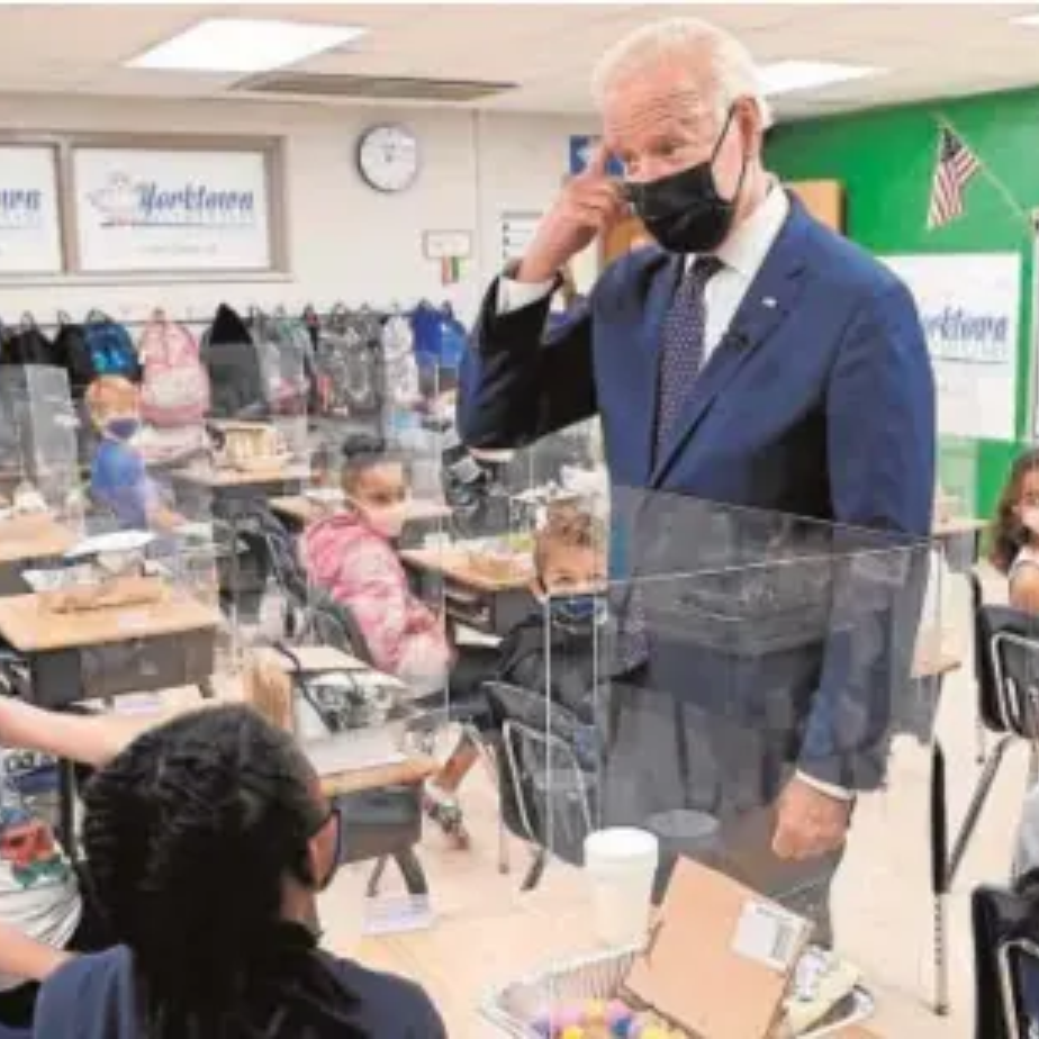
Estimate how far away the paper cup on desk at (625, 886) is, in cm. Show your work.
Endpoints: (620, 826), (620, 947)
Actual size ~ 14.8 cm
Apparent size = 947 - 826 = 121 px
Focal length ~ 1500 px
Distance from the camera = focal length * actual size / apparent size = 1500 * 14.8 / 121 = 183.5 cm
